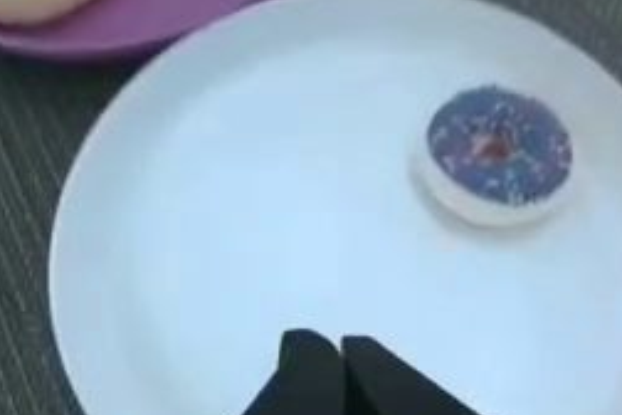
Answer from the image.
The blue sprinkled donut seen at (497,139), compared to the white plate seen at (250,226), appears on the right side in the image.
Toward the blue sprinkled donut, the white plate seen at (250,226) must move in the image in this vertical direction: up.
